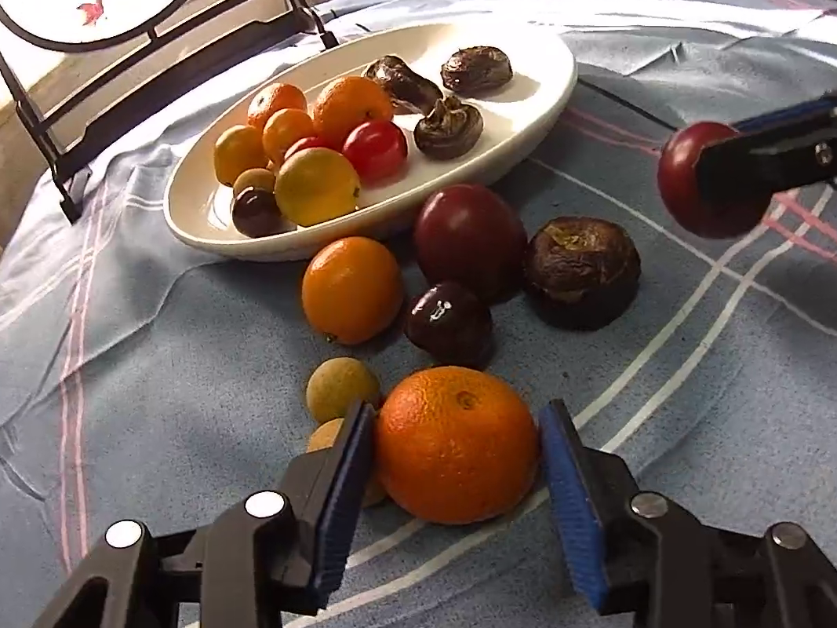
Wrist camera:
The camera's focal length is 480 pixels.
Under the rule 'ignore the large round orange at pixel (456,444) unless it is the farther of it and the large dark red plum at pixel (470,240) from the lens', is the large round orange at pixel (456,444) ignored? -> yes
If someone viewed this photo upside down, would the large dark red plum at pixel (470,240) look higher than the large round orange at pixel (456,444) to them? -> no
In a depth map coloured red for near and blue for far, would the large round orange at pixel (456,444) be redder than the large dark red plum at pixel (470,240)? -> yes
